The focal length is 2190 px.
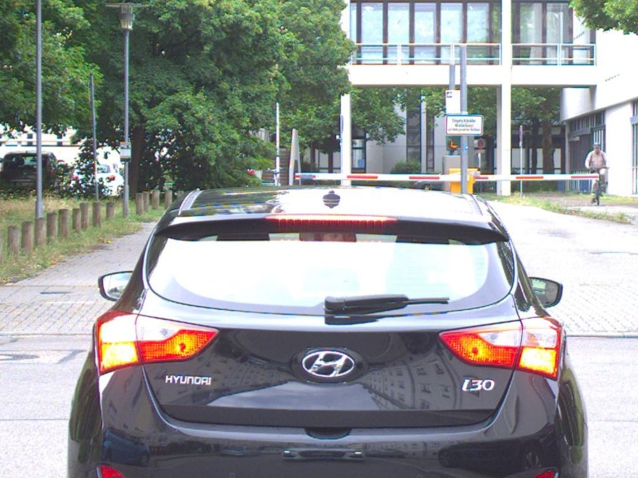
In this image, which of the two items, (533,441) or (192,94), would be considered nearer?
(533,441)

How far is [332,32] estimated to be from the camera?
205 feet

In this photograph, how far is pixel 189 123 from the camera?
53.2 metres

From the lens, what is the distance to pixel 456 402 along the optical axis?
22.7 feet

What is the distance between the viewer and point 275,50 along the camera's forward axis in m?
56.3

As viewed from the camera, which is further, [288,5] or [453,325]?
[288,5]

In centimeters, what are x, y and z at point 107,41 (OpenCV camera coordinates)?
(-520, -484, 5369)

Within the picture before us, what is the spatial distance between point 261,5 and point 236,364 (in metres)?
47.9

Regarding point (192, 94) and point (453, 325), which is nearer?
point (453, 325)

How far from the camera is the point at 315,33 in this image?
61.5 m

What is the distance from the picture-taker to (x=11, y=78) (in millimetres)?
45767

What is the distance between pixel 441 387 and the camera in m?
6.89

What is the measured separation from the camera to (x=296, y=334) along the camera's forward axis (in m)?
7.06

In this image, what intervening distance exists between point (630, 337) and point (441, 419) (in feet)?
47.3

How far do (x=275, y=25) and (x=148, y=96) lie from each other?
11.8 ft

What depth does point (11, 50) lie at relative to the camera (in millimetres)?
47114

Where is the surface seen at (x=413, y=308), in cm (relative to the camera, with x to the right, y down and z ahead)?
(30, 22, 707)

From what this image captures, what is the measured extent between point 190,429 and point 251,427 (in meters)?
0.19

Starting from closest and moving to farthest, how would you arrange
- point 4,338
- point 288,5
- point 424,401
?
point 424,401
point 4,338
point 288,5

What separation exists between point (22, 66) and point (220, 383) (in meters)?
44.3

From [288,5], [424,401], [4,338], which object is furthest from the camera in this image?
[288,5]

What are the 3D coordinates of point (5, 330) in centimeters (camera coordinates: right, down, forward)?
(-304, 88, 2126)

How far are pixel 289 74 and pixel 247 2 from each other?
4.78 meters
